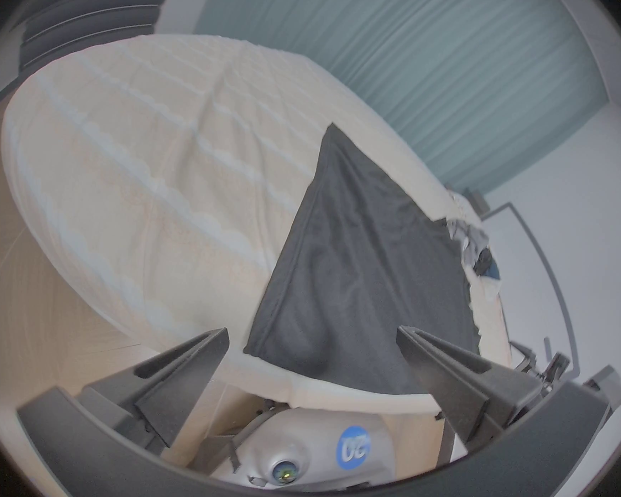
<question>The spot at pixel (253, 294) further away than the spot at pixel (198, 98)? (yes/no)</question>
<answer>no</answer>
<question>Which one is closer up, the spot at pixel (320, 210) or the spot at pixel (295, 260)?</question>
<answer>spot at pixel (295, 260)</answer>
<question>the spot at pixel (411, 342) further than 3.4 centimeters from cam
(yes/no)</question>
<answer>yes</answer>
<question>Of the two, the spot at pixel (328, 279) and the spot at pixel (199, 233), which one is farther back?</question>
<answer>spot at pixel (328, 279)</answer>
